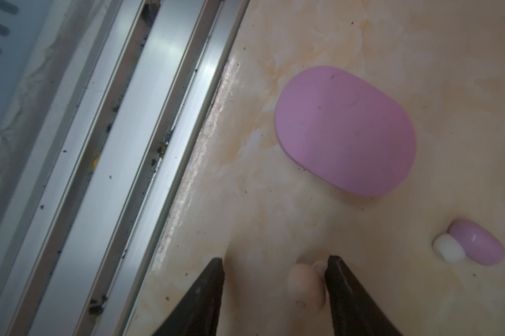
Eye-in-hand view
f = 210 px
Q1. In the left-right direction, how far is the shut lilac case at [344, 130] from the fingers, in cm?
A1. Right by 3 centimeters

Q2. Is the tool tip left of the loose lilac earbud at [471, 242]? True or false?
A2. True

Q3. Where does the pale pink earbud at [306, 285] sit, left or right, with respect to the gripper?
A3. Right

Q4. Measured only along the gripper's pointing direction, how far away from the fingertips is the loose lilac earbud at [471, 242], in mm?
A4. 6 millimeters

